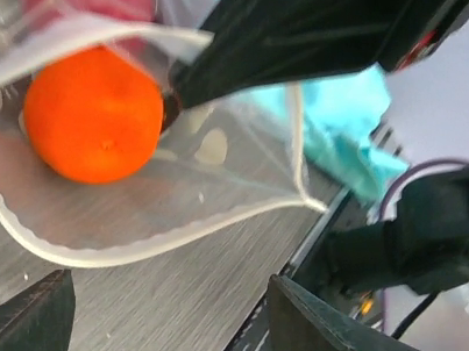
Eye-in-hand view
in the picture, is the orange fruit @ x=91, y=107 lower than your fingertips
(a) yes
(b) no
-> b
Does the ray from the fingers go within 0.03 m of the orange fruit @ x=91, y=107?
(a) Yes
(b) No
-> b
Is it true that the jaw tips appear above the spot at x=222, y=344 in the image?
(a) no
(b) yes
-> b
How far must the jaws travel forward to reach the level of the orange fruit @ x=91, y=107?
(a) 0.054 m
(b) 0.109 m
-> b
